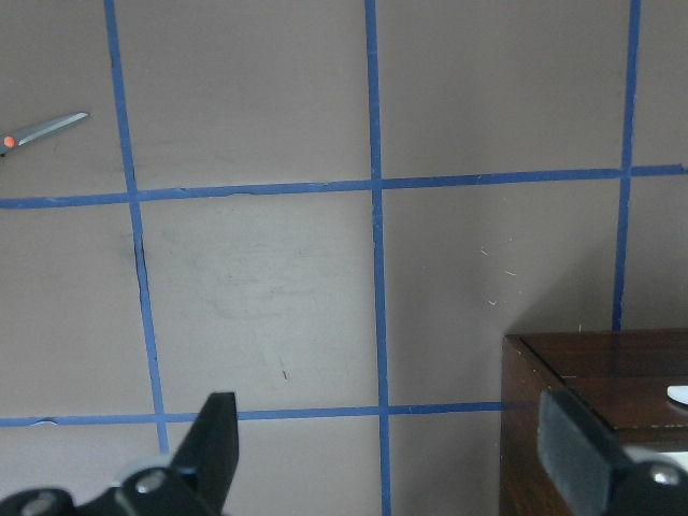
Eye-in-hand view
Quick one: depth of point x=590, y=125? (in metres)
Looks like 0.474 metres.
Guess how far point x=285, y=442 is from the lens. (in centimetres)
It's about 52.7 centimetres away.
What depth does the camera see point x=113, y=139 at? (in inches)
Depth: 19.2 inches.
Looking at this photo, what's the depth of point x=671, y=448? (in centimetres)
31.6 centimetres from the camera.
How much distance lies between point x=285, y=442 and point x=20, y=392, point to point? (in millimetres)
They're about 286 millimetres apart.
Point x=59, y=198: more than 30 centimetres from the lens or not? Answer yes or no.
Yes.
